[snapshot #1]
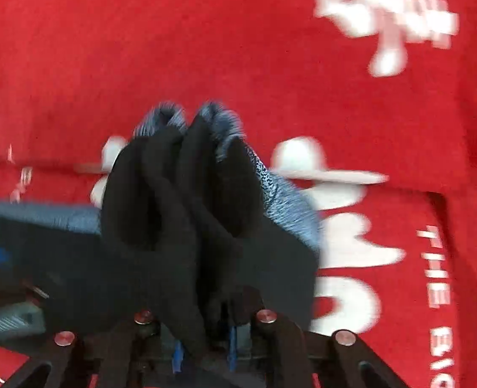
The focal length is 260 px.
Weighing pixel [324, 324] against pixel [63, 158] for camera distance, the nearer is pixel [324, 324].
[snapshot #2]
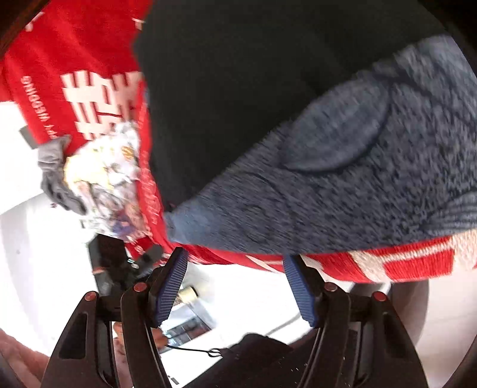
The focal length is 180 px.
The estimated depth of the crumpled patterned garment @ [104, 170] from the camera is 54.9 cm.
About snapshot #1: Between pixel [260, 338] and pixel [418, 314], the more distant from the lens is pixel [418, 314].
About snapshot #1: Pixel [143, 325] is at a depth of 7.3 cm.
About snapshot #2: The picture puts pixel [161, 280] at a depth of 8.0 cm.
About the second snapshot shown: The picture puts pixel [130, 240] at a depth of 82.7 cm.
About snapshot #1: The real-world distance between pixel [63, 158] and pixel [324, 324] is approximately 39.9 cm.
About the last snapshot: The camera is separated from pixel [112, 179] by 57.3 cm.
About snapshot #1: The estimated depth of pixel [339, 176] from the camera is 26.8 cm.
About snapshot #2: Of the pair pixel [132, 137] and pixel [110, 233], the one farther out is pixel [110, 233].
